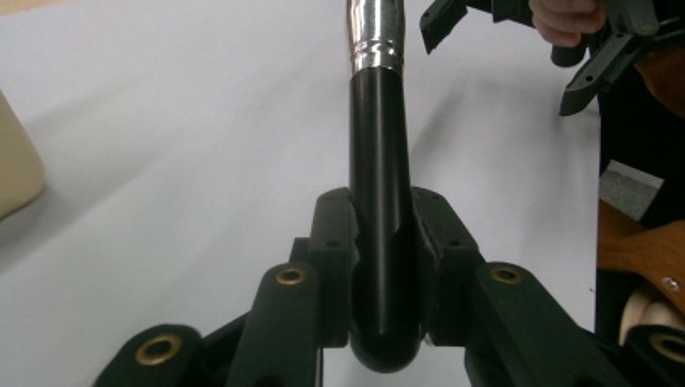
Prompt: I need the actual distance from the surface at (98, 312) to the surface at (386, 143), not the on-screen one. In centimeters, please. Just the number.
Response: 15.2

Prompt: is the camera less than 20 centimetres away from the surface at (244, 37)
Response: No

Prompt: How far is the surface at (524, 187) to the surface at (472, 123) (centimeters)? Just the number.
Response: 7.9

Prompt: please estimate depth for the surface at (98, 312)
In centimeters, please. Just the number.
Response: 16.2

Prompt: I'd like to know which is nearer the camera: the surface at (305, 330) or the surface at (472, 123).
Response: surface at (305, 330)

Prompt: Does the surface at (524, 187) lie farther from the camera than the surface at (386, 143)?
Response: Yes

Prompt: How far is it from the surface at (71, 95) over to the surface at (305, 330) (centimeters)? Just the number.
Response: 29.1

